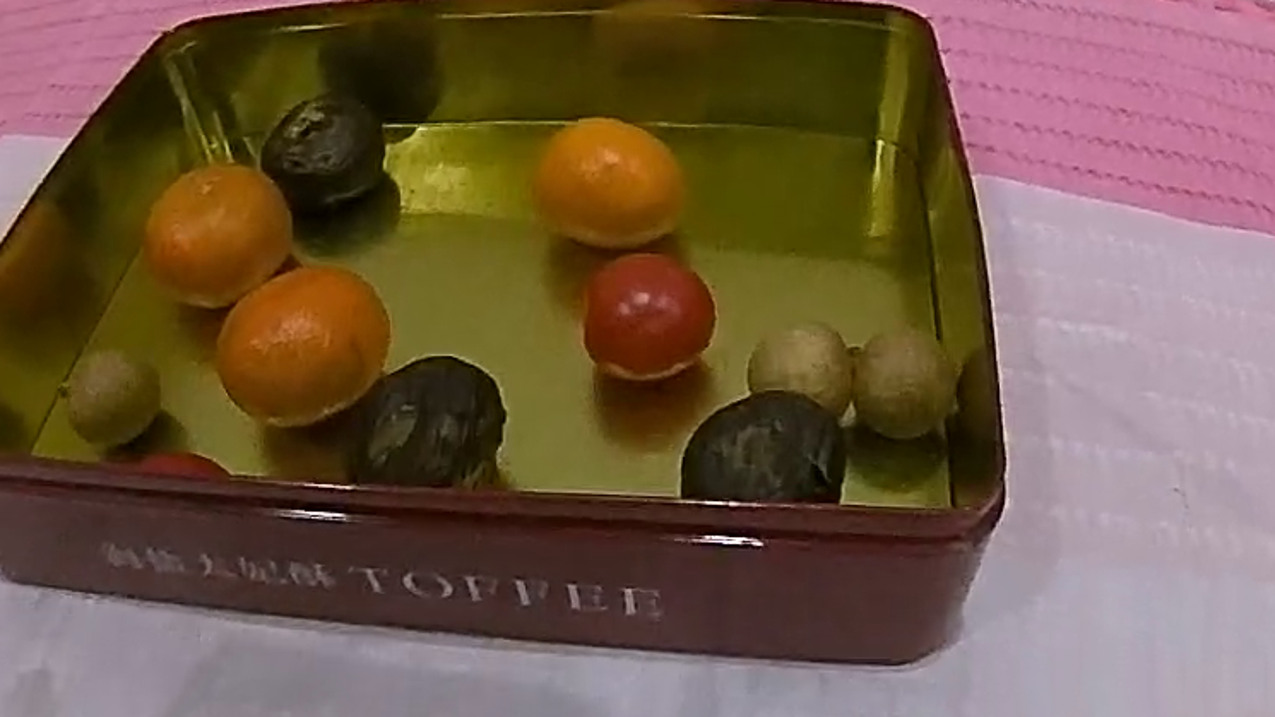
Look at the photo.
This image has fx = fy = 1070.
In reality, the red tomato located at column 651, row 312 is 29 millimetres wide.
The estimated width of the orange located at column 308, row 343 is 40 millimetres.
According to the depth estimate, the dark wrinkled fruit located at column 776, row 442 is 207 millimetres from the camera.
